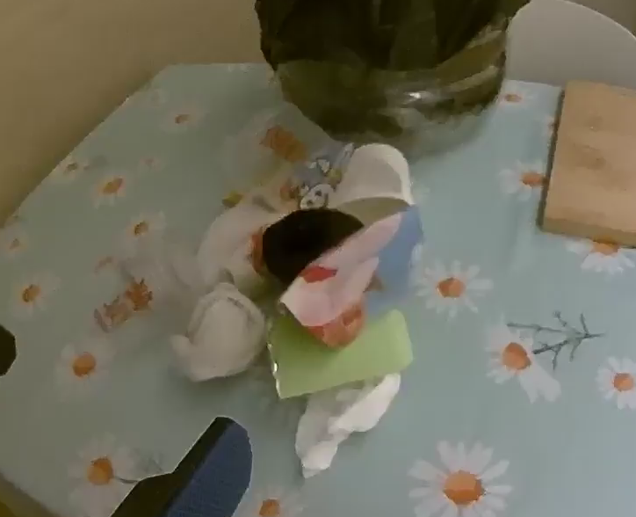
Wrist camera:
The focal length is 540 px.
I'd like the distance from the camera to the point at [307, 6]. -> That's 398 mm.
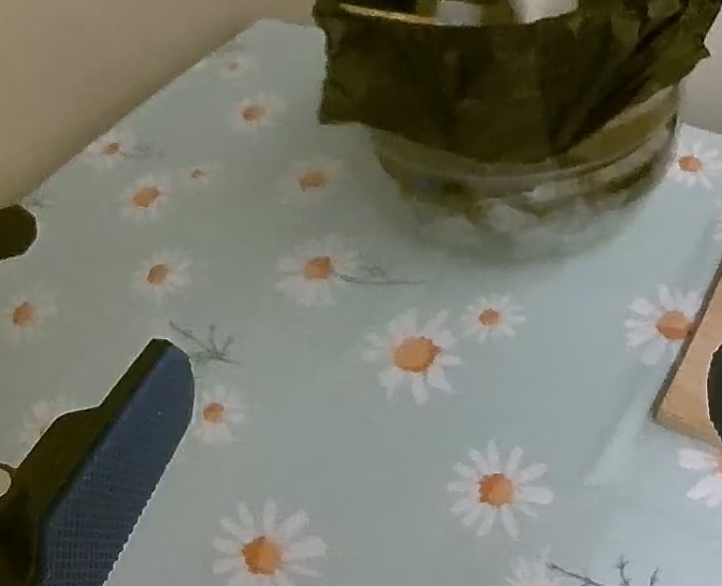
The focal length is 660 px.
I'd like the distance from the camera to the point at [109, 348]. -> That's 466 mm.
